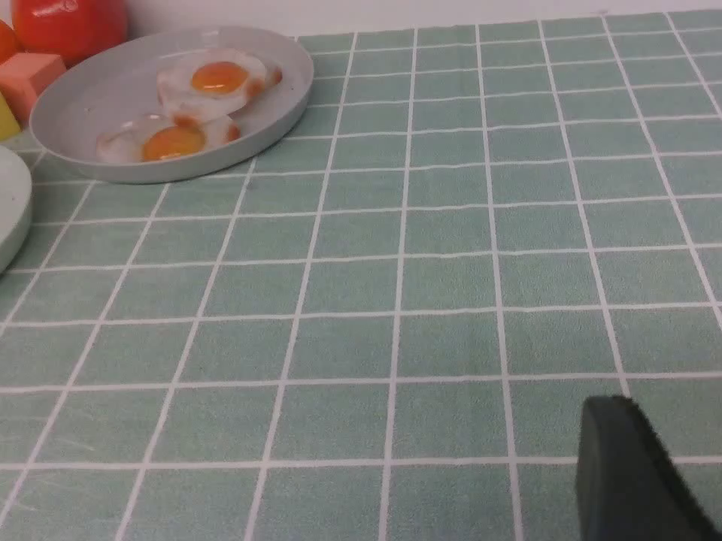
- Quick check: how far is the spot at pixel (586, 361) from the spot at pixel (105, 336) (centimeters)? Digits only.
= 22.3
- hey which is further back, the eggs at (171, 140) or the spot at pixel (456, 240)
= eggs at (171, 140)
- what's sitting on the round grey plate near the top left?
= two fried eggs
- Measure the eggs at (171, 140) to the spot at pixel (11, 238), straight line. Report lengths in centimeters. Digits only.
= 11.2
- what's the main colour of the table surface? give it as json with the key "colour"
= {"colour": "green"}
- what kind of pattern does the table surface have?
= it has a grid of thin white lines making squares.
- What's the distance to the spot at pixel (106, 176) from the camera position (centimeters)? Digits only.
= 42.5
